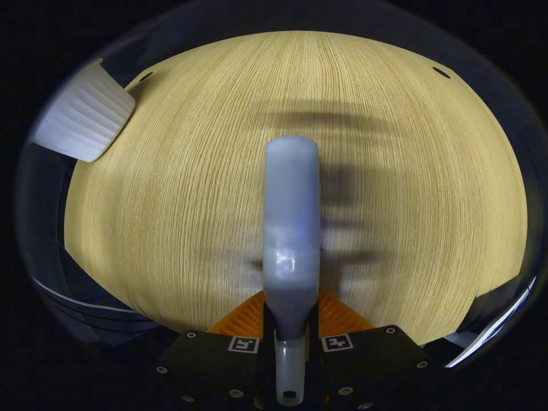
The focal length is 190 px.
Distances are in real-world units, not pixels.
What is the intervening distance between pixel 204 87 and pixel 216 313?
12.54 inches

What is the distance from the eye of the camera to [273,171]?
10.3cm

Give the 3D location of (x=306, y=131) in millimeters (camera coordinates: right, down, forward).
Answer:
(30, -81, 159)

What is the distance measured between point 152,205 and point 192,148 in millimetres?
86

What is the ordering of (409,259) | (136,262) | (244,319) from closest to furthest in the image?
(244,319) < (409,259) < (136,262)

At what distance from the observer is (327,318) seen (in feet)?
0.266

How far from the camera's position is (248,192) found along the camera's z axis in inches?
6.23

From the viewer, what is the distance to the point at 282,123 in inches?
6.46

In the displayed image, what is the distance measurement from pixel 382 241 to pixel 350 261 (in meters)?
0.034

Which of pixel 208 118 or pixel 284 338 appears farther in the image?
pixel 208 118

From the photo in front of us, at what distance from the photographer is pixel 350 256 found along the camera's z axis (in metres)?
0.134

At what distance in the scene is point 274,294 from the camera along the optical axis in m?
0.097

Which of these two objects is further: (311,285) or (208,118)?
(208,118)

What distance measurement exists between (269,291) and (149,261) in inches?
6.26

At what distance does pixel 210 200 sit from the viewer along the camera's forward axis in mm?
163

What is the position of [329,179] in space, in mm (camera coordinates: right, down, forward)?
(47, -25, 148)

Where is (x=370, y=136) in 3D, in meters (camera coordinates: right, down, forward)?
(0.092, -0.077, 0.147)

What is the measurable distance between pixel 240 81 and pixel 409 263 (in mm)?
304

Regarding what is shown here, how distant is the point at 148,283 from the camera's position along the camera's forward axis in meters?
0.164

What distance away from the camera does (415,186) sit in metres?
0.131

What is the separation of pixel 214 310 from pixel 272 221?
0.425 ft

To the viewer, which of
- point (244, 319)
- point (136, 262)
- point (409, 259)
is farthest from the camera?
point (136, 262)

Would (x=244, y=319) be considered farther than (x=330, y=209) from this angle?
No
